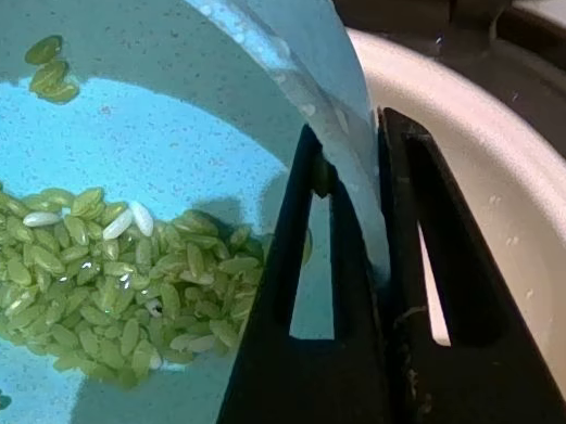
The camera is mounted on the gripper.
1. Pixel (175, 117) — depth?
163 millimetres
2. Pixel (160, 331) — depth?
177 millimetres
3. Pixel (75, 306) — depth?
176 millimetres
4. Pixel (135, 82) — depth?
159 millimetres
